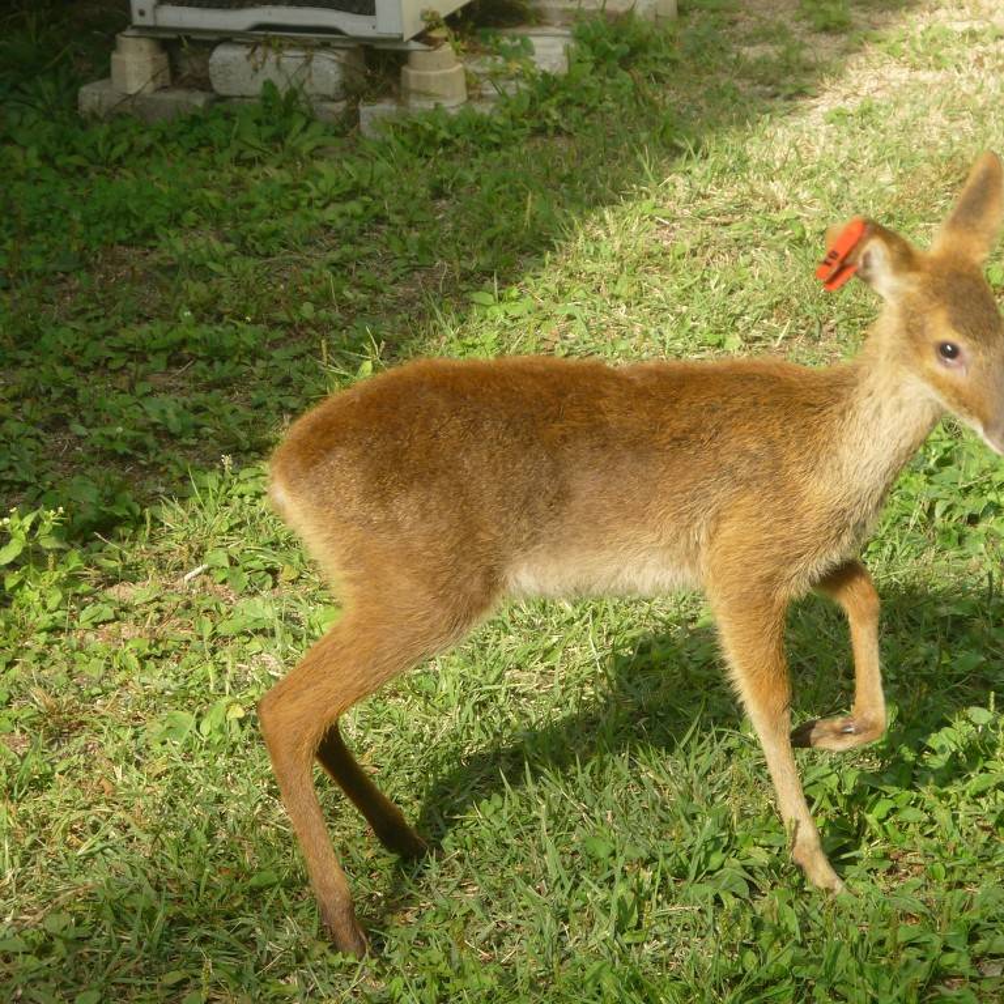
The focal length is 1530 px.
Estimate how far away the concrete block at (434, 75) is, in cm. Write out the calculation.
Opposite edges: (400, 76), (466, 76)
Actual size ≈ 31.7 cm
Size in the image = 466 − 400 = 66 px
Distance = focal length × actual size ÷ size in the image = 1530 × 31.7 ÷ 66 = 734.9 cm
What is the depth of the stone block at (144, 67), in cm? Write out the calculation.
Opposite edges: (132, 31), (132, 95)
Actual size ≈ 31.3 cm
Size in the image = 95 − 31 = 64 px
Distance = focal length × actual size ÷ size in the image = 1530 × 31.3 ÷ 64 = 748.3 cm
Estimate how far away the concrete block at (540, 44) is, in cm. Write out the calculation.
Opposite edges: (503, 34), (572, 34)
Actual size ≈ 35.6 cm
Size in the image = 572 − 503 = 69 px
Distance = focal length × actual size ÷ size in the image = 1530 × 35.6 ÷ 69 = 789.4 cm
